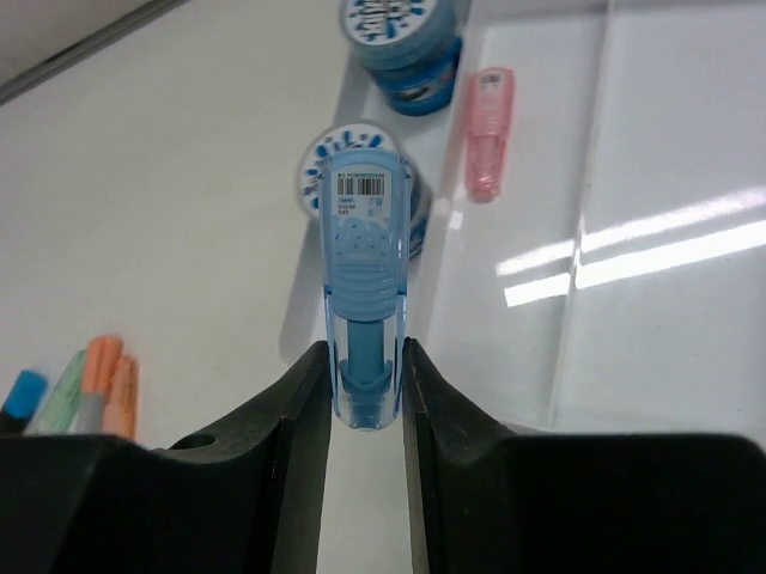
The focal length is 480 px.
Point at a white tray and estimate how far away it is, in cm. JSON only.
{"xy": [670, 181], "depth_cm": 25.7}
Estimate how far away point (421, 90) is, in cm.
29.7
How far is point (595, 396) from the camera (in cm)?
24.8
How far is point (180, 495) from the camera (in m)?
0.046
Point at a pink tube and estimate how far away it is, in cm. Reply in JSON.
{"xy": [487, 115], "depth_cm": 29.4}
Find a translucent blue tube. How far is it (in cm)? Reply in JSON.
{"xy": [365, 240], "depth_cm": 12.7}
